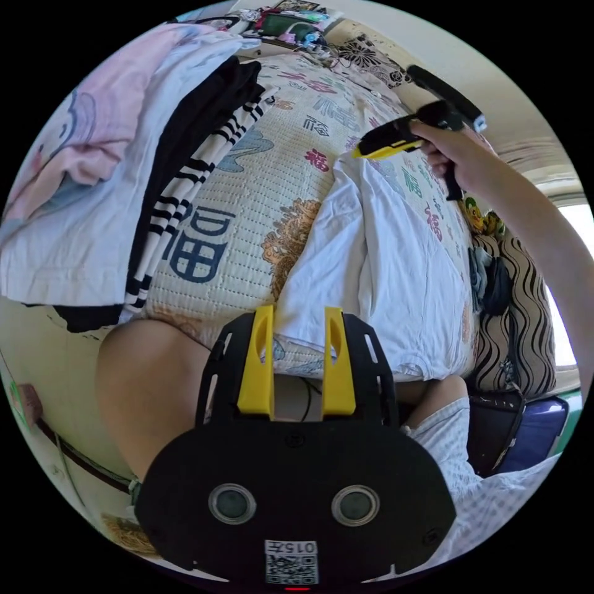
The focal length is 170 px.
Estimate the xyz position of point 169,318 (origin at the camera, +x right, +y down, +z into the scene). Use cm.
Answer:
(-14.0, 1.6, 15.7)

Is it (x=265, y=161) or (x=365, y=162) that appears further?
(x=365, y=162)

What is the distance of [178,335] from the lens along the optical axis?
0.527 ft

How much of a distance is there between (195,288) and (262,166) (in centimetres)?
19.9

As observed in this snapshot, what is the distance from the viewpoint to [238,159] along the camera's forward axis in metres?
0.195

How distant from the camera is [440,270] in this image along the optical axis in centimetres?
40.6

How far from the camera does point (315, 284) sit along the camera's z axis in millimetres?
217

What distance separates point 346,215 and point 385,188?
190mm

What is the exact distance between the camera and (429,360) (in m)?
0.359

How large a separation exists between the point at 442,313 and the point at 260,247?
497 mm

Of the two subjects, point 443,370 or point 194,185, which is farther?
point 443,370

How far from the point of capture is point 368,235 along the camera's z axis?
264 mm

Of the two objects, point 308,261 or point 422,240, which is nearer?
point 308,261

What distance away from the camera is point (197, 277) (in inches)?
6.34

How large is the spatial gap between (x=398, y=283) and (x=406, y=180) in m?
0.376

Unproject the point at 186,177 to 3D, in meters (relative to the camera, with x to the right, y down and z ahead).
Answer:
(-0.131, -0.146, 0.144)

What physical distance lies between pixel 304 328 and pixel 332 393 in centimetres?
14.3

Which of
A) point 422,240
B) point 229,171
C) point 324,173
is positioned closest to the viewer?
point 229,171

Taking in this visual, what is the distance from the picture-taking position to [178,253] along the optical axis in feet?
0.503

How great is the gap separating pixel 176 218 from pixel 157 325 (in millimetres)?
118

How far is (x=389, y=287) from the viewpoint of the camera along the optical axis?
11.46 inches

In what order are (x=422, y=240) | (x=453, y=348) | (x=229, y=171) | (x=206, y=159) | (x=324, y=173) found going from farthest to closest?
(x=453, y=348), (x=422, y=240), (x=324, y=173), (x=229, y=171), (x=206, y=159)

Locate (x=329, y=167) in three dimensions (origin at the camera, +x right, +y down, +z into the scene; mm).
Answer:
(56, -251, 263)
